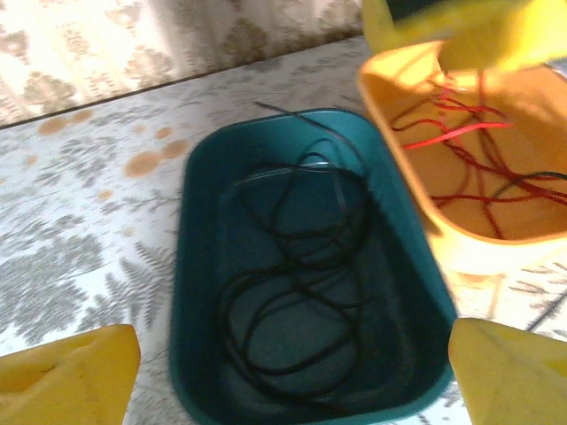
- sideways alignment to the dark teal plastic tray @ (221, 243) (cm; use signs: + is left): 6
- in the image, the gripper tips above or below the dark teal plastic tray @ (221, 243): below
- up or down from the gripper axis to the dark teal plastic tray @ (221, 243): down
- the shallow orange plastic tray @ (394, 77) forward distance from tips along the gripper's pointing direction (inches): 13
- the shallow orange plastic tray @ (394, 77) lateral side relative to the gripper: right
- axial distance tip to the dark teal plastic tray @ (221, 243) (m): 0.19
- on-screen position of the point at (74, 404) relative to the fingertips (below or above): below
